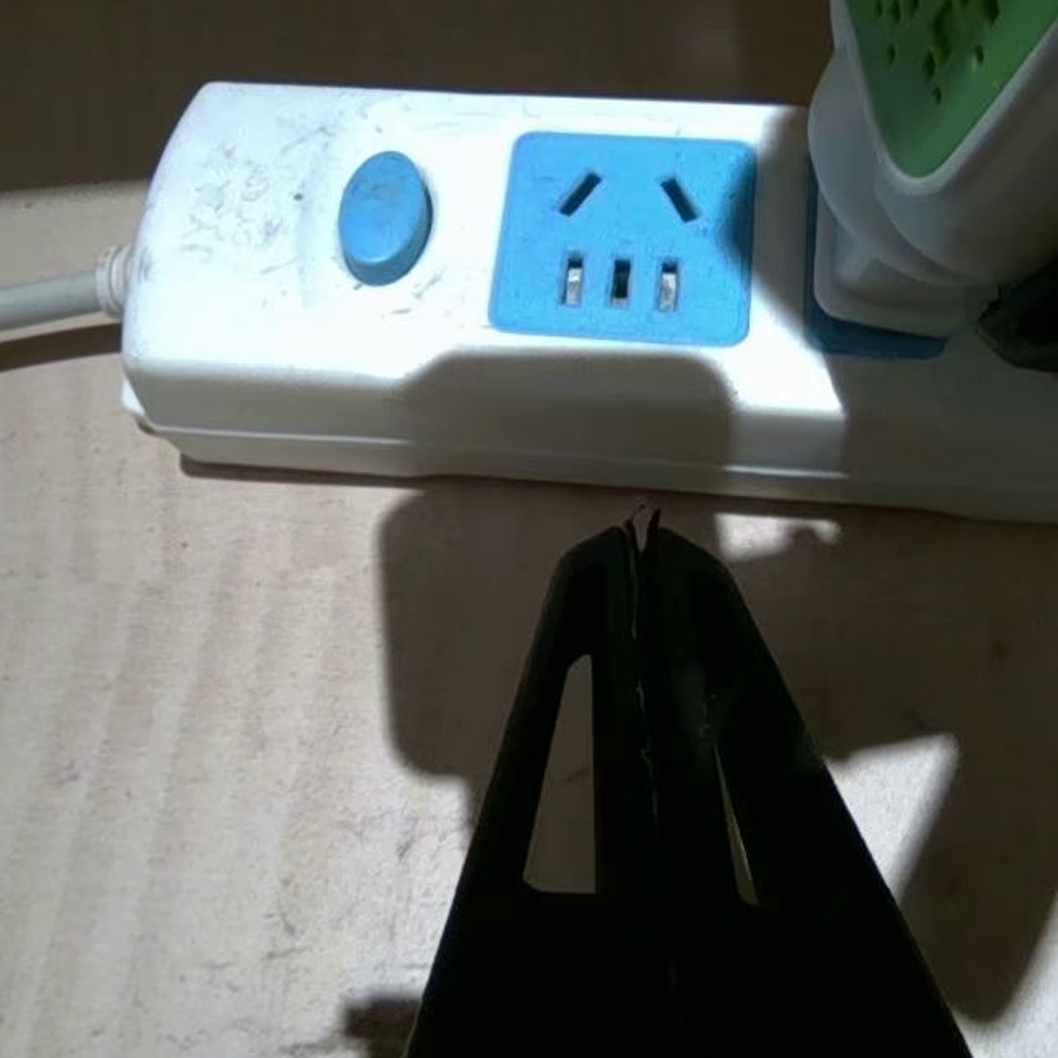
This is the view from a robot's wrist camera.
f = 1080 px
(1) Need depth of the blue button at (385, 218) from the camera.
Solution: 0.140 metres.
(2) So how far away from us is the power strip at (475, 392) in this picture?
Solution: 0.141 metres.
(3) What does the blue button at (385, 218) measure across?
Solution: 0.013 metres.
